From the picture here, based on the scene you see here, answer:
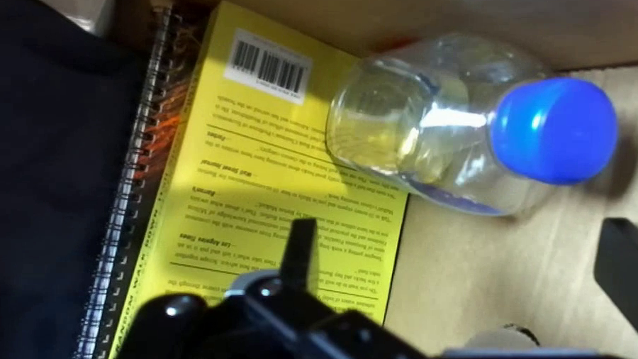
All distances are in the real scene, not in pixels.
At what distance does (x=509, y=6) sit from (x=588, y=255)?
0.300ft

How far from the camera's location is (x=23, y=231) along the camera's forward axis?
299 mm

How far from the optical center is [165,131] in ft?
0.96

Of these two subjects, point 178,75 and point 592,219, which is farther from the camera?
point 178,75

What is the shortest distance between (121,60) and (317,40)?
0.11 metres

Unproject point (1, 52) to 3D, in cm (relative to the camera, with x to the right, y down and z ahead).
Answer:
(-16.9, -6.8, 29.7)

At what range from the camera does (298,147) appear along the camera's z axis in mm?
300

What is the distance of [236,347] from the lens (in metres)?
0.11

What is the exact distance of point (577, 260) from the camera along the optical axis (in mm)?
184

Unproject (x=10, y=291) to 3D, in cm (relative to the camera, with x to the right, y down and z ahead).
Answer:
(-16.7, 6.1, 29.9)

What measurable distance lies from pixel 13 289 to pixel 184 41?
0.16 meters

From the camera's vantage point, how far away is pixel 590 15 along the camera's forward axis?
0.15 metres

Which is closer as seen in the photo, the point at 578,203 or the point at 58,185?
the point at 578,203

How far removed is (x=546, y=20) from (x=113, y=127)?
0.24m

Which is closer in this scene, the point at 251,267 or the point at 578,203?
the point at 578,203

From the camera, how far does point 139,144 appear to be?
295 millimetres

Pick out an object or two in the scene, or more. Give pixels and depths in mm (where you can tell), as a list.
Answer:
- bottle (447, 123)
- dark sheet (1, 216): 298 mm
- wire spiral binding (119, 210)
- yellow book (249, 216): 292 mm

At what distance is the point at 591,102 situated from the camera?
0.14 m
